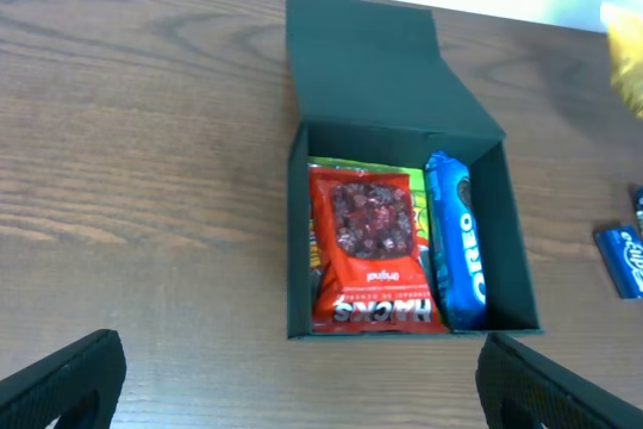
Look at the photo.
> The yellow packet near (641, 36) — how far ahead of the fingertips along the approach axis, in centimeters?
Looks like 31.2 cm.
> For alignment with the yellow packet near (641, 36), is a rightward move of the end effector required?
Yes.
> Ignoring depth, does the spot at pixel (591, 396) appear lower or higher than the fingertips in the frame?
The spot at pixel (591, 396) is lower in the frame.
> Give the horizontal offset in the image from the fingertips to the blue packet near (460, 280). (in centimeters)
About 14.9 cm right.
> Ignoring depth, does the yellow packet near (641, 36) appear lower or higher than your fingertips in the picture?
The yellow packet near (641, 36) is higher in the picture.
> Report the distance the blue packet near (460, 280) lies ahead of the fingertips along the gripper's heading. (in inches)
Around 8.7 in to go.
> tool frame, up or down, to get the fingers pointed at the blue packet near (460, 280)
The gripper should go down.
